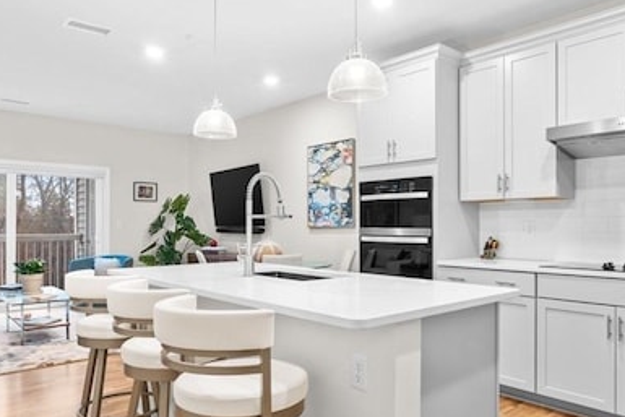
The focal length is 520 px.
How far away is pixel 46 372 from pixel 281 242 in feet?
9.13

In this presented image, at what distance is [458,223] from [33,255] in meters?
5.87

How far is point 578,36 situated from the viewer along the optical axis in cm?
334

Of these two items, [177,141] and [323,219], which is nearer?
[323,219]

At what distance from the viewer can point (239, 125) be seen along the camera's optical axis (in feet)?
23.3

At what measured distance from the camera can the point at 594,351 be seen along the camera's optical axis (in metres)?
3.00

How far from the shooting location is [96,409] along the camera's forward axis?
8.59 ft

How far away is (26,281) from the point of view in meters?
5.77

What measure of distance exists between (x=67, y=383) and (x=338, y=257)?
264 cm

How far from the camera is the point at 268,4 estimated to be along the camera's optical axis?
3.48 metres

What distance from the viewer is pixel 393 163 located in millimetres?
4180

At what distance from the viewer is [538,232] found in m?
3.83

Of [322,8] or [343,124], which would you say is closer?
[322,8]

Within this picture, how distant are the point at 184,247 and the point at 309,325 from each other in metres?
5.97

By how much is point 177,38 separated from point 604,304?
3533 mm

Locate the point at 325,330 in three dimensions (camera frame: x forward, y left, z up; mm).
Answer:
(1960, -51, -459)

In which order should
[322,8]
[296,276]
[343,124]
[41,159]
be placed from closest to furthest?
[296,276] < [322,8] < [343,124] < [41,159]

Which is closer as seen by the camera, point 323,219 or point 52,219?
point 323,219

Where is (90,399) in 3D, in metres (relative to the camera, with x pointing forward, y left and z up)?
(3.18, 1.34, -1.16)

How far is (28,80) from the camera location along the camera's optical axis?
530 cm

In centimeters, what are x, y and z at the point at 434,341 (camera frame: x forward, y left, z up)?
(190, -45, -49)

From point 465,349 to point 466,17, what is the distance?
8.43ft

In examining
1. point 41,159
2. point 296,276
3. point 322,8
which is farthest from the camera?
point 41,159
